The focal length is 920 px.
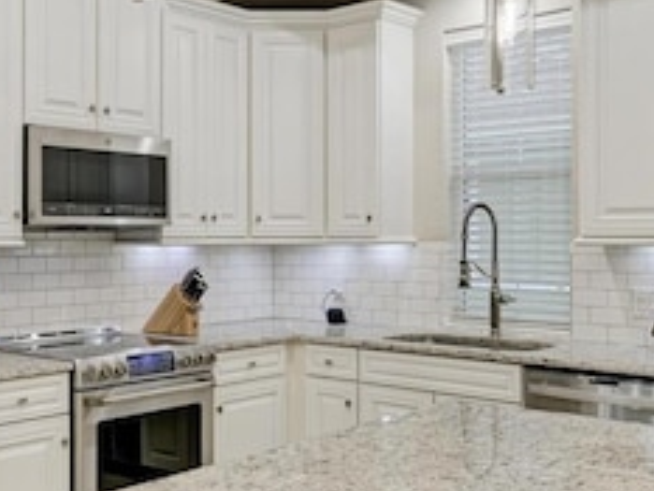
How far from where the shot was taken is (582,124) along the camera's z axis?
12.7 feet

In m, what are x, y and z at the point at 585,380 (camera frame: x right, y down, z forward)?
(0.91, 0.48, 3.50)

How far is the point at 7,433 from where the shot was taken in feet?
9.87

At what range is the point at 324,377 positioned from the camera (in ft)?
13.8

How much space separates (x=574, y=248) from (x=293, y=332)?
1287 millimetres

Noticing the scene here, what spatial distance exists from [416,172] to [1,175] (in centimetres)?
214

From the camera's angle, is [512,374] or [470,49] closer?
[512,374]

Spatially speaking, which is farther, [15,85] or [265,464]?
[15,85]

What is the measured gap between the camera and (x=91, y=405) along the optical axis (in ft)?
10.7

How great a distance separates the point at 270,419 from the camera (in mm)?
4167

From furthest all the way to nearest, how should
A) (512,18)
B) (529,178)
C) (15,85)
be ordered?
(529,178)
(15,85)
(512,18)

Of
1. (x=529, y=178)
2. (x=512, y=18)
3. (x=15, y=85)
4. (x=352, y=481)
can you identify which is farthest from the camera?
(x=529, y=178)

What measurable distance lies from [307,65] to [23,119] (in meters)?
1.63

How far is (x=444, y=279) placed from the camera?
4618mm

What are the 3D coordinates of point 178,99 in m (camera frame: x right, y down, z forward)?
(-0.69, -0.67, 4.16)

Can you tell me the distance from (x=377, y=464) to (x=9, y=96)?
223cm

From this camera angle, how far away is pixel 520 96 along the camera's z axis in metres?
4.43

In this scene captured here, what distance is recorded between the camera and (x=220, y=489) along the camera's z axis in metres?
1.68

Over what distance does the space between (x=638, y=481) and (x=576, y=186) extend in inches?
88.8

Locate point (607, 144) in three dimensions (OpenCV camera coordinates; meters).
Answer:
(1.07, -0.40, 3.80)

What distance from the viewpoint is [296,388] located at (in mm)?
4292

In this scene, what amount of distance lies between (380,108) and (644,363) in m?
1.69

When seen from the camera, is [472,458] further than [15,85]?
No
